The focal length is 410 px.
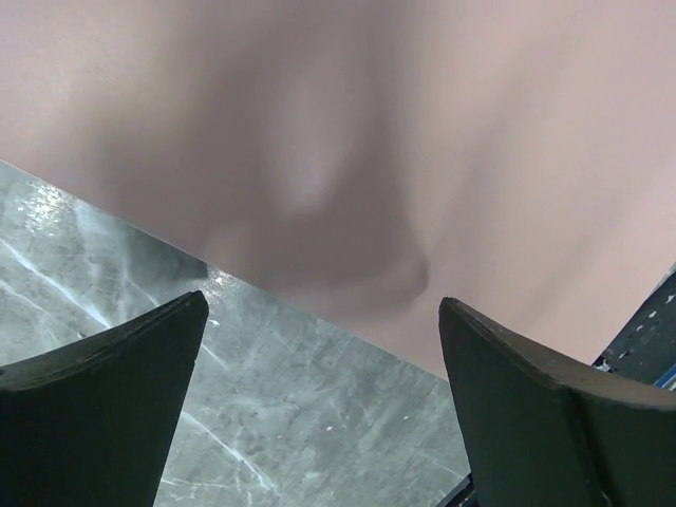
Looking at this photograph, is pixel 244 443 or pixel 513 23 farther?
pixel 244 443

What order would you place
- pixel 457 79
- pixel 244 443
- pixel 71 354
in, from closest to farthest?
pixel 71 354 < pixel 457 79 < pixel 244 443

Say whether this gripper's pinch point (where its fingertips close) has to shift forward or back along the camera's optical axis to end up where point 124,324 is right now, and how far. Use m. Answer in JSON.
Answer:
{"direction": "back", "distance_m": 0.040}

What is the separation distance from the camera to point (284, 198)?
0.15 meters

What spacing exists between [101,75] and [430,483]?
0.28 metres

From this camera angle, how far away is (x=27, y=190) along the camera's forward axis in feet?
0.44

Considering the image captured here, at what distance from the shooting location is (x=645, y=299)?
0.25 meters

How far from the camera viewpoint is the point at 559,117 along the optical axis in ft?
0.54

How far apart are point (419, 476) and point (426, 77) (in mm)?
230

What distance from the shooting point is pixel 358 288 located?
176mm

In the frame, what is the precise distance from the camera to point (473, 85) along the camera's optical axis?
149 mm

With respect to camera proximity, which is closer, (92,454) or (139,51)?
(92,454)

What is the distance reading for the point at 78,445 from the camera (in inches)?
3.10

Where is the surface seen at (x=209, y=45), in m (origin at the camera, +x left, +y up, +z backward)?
(0.040, 0.066, -0.128)

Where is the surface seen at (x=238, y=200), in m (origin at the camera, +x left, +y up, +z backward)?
(0.036, 0.020, -0.150)

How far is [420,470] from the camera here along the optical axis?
0.833ft

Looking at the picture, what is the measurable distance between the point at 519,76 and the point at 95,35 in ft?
0.47

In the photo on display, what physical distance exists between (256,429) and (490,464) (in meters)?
0.13

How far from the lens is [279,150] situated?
0.14 m

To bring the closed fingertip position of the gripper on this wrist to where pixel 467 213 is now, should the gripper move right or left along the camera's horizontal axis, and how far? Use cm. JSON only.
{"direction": "right", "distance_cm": 6.1}

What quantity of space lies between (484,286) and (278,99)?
0.12 m

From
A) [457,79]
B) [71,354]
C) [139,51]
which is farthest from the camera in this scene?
[457,79]

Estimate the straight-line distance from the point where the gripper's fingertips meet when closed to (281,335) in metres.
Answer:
0.04

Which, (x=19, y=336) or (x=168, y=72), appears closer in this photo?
(x=168, y=72)

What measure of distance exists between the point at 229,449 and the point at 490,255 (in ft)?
0.51

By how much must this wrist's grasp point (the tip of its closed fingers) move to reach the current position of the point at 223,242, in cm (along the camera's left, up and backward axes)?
(3.7, 2.3, -0.6)

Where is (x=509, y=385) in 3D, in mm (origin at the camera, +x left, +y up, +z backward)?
(-38, -28, -89)
